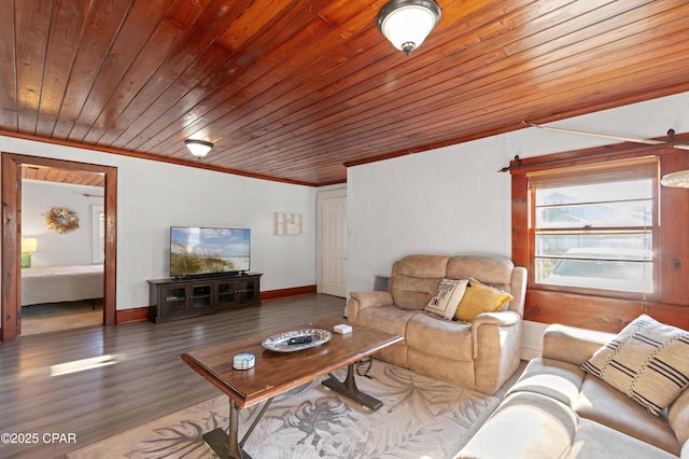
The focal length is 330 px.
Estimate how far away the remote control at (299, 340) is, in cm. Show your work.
Opposite edges: (287, 341), (312, 339)
Real size across the view ≈ 17.3 cm
Size in pixels = √((312 - 287)² + (341 - 339)²) = 25 px
Depth = focal length · real size / size in pixels = 330 · 17.3 / 25 = 228.4 cm
